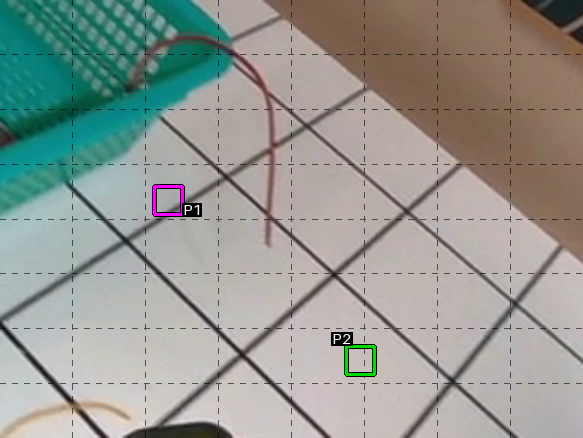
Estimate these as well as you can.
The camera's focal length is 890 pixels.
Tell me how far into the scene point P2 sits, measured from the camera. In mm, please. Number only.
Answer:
554
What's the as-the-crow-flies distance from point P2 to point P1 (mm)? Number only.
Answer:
160
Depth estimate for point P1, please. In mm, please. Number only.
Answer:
577
